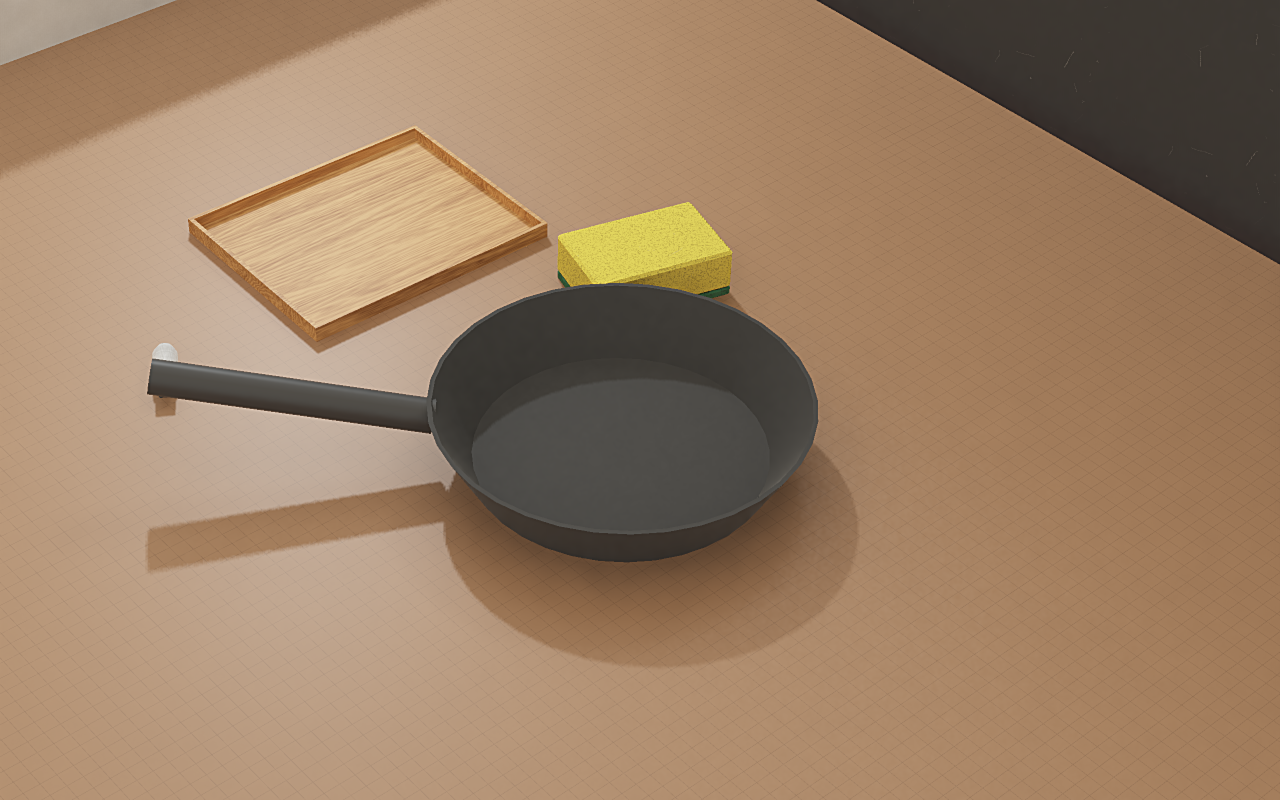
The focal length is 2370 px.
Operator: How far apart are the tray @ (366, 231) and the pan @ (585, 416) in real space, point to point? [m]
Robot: 0.25
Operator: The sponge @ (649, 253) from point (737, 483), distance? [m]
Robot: 0.20
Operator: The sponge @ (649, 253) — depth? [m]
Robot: 1.59
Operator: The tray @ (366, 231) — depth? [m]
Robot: 1.65
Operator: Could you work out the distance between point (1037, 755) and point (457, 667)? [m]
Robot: 0.33
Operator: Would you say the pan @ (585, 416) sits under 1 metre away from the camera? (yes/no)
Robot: no
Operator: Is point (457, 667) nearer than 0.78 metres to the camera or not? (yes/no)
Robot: no
